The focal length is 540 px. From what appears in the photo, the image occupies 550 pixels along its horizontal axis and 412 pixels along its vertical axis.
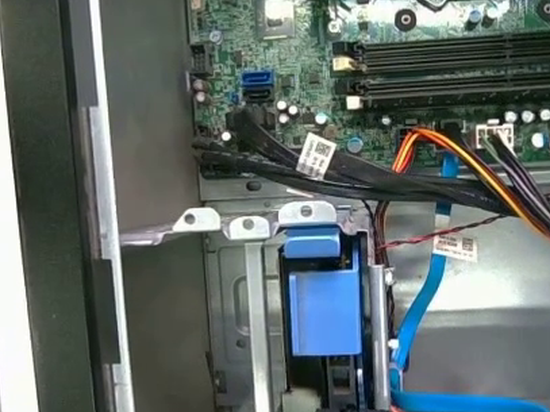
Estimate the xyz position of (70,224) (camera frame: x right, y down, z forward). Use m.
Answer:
(-0.059, 0.006, 0.159)

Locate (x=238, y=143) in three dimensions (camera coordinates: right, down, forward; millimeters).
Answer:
(-20, -35, 305)

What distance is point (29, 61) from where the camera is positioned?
0.519 ft

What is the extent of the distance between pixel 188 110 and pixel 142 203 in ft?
0.28

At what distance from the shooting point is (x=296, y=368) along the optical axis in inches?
6.72

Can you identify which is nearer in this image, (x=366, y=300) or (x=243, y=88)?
(x=366, y=300)

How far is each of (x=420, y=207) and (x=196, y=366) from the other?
0.16 meters

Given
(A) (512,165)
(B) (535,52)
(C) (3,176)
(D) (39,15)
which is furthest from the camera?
(C) (3,176)

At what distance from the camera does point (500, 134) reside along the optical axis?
0.26 metres

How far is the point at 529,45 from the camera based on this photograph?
277 millimetres

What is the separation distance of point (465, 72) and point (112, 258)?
21.5 cm

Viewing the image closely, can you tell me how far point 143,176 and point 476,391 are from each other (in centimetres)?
22.8

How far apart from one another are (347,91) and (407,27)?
52 mm

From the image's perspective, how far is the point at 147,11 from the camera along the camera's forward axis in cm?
25.7

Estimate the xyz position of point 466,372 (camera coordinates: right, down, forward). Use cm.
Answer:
(11.7, 10.2, 31.5)

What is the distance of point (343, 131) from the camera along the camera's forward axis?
0.30 meters

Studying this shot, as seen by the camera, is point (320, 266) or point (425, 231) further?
point (425, 231)

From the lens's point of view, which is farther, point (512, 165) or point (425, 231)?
point (425, 231)

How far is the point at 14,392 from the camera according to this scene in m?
0.36

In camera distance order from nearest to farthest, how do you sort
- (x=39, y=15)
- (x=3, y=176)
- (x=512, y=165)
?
(x=39, y=15), (x=512, y=165), (x=3, y=176)

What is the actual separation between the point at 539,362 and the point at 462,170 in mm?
139

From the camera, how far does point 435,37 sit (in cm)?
29.0

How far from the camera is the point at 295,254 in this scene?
16.1cm
